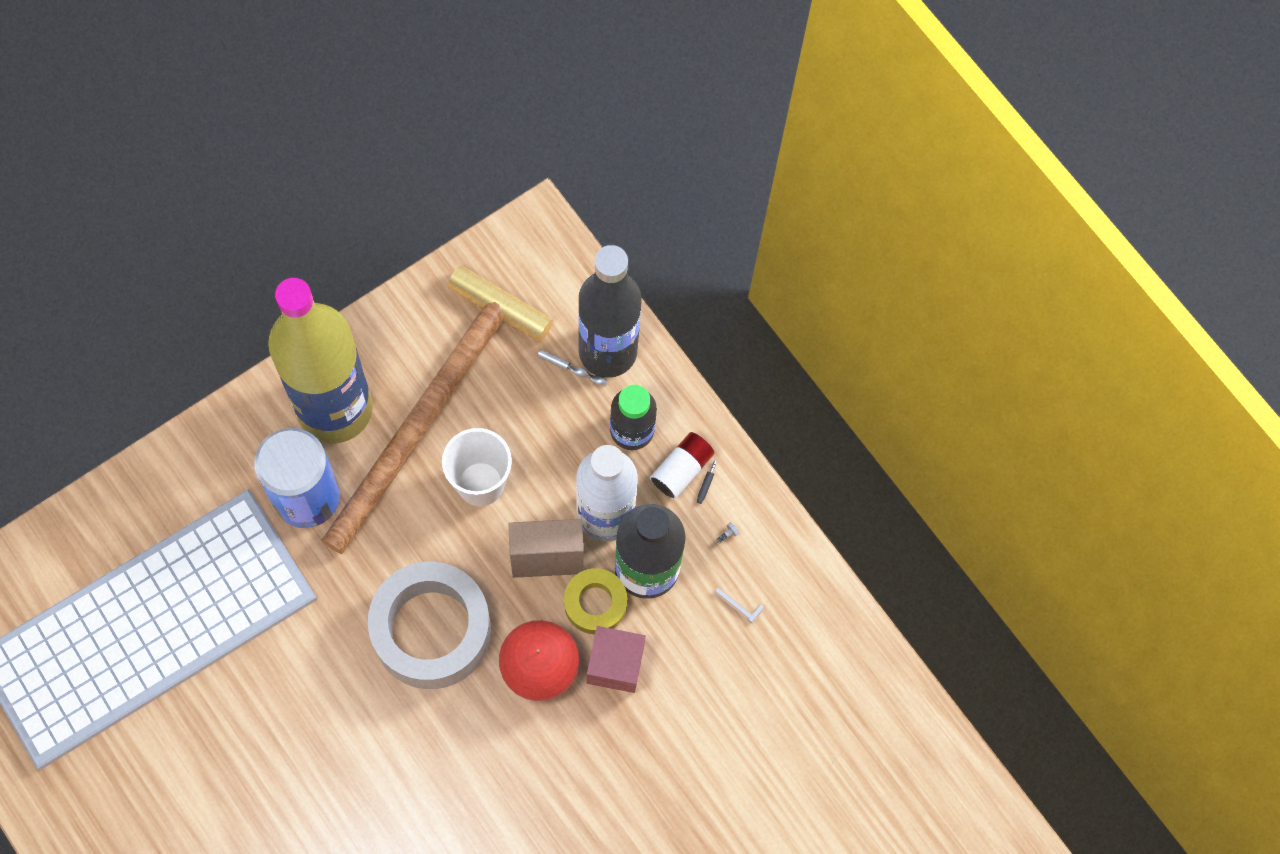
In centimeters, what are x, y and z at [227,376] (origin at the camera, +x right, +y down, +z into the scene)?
(-60.6, -7.4, 290.4)

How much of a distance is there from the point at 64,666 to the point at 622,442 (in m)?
0.57

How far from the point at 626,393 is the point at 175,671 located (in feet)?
1.65

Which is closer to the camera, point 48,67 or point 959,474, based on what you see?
point 959,474

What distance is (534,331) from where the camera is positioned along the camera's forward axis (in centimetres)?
198.6

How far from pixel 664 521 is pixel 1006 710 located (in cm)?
115.8

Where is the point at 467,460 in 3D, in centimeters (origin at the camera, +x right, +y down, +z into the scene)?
(-17.0, 3.3, 194.4)

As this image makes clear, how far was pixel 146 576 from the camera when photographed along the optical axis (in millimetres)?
1901

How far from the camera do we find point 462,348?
77.73 inches

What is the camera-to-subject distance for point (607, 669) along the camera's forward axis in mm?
1855

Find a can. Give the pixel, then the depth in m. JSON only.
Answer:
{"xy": [297, 477], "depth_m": 1.827}

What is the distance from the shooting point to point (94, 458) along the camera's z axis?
285.9 centimetres

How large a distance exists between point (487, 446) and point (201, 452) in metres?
0.29

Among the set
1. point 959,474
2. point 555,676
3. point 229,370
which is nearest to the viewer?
point 555,676

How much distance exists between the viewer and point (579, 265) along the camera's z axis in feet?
6.67

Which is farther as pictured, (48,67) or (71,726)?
(48,67)

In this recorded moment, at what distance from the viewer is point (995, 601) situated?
2.80 meters

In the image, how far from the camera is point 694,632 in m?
1.92
